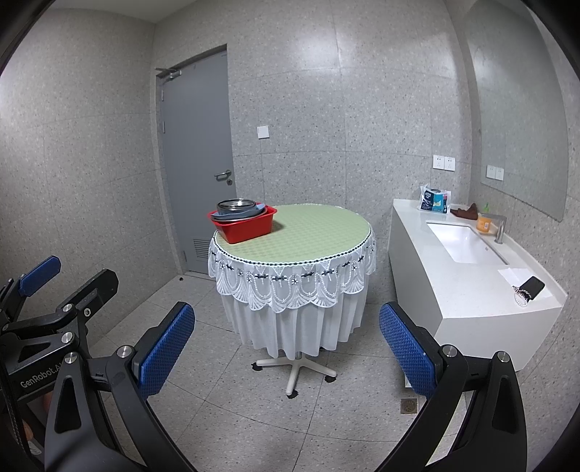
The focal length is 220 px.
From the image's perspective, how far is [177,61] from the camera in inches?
55.73

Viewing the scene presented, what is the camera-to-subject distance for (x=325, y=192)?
59.13 inches

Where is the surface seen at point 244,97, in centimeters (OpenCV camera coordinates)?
(-30.1, -104.0, 140.8)

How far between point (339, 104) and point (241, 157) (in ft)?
2.623

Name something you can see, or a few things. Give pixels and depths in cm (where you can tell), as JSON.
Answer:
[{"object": "grey door", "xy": [198, 156], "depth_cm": 175.5}, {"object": "white vanity counter", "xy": [468, 291], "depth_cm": 49.3}, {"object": "floor drain", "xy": [409, 406], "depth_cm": 83.9}, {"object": "sunken sink", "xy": [462, 241], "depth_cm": 93.8}, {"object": "wall mirror", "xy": [518, 109]}]

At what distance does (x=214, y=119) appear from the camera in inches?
62.26

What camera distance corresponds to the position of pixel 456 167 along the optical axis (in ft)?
3.712

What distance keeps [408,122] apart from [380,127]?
0.199 m

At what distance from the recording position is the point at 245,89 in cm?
138.4

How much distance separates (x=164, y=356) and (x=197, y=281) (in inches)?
88.97

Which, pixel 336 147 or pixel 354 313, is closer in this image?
pixel 354 313

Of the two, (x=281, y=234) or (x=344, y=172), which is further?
(x=344, y=172)

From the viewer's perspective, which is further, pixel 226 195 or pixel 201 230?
pixel 201 230

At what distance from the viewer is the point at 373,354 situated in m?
1.246

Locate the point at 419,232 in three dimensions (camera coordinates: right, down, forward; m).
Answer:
(0.621, -0.026, 0.905)

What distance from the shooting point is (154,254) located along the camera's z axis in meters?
1.972

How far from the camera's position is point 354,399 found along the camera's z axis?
96.5cm

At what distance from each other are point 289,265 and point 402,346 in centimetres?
51.3
